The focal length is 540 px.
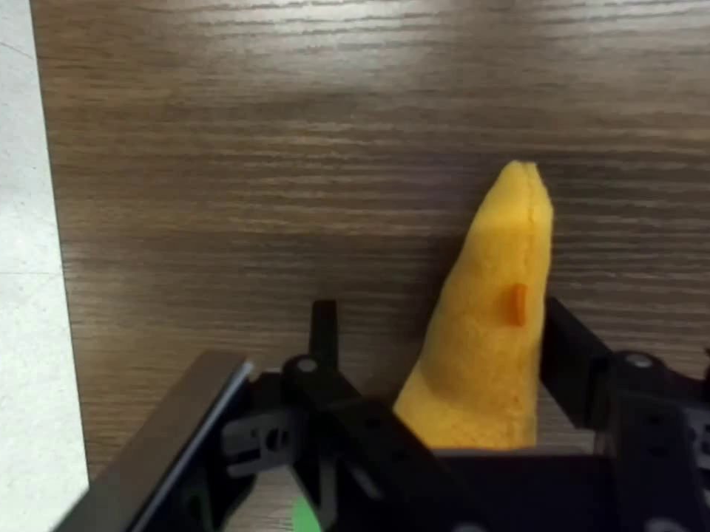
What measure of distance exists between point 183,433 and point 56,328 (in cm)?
102.8

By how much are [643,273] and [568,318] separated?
0.114 ft

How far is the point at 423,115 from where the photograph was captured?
0.505 ft

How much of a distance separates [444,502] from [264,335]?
4.33 inches

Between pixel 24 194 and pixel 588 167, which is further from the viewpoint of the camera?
pixel 24 194

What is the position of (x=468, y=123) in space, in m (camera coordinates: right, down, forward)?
(0.032, -0.040, 0.153)

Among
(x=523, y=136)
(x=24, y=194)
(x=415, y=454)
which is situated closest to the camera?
(x=415, y=454)

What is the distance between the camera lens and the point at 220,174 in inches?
6.43

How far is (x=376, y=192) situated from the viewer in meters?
0.161

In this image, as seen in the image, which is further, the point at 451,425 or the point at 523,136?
the point at 523,136

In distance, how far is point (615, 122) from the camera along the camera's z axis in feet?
0.491

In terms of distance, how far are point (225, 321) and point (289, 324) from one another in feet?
0.070

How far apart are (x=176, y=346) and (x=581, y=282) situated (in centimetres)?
13.0

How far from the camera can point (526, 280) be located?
130 mm

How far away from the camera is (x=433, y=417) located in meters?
0.134

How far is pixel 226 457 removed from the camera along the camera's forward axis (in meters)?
0.108

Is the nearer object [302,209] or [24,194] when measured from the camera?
[302,209]

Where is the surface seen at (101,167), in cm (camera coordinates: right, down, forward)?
(-7.8, -3.1, 16.6)

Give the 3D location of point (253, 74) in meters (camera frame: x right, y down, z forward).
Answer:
(-0.029, -0.055, 0.156)

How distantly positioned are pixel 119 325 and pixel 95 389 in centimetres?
2.7

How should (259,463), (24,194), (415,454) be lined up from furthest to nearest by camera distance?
(24,194) → (259,463) → (415,454)

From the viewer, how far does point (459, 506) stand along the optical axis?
74mm

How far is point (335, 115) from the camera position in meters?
0.156
